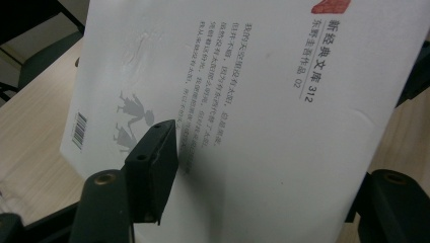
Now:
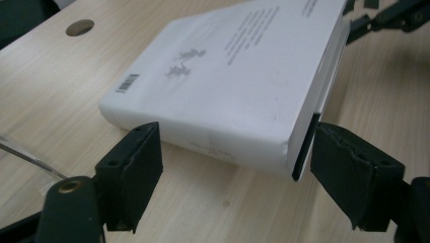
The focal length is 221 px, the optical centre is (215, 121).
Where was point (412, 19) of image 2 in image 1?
moved
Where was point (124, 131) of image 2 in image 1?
hidden
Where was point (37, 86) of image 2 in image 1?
[39, 124]
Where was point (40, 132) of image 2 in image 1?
[29, 176]
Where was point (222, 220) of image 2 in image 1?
out of view
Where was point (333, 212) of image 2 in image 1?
out of view
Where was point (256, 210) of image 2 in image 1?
out of view
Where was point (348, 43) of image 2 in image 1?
moved
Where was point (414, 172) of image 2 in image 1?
out of view
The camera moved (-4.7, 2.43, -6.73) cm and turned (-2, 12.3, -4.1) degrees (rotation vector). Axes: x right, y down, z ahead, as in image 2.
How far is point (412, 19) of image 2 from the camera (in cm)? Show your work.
Same point in image 1: it moved, so can't triangulate
Depth ≈ 17.2 cm
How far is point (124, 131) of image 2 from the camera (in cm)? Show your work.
Same point in image 1: hidden, so can't triangulate
Depth ≈ 25.3 cm
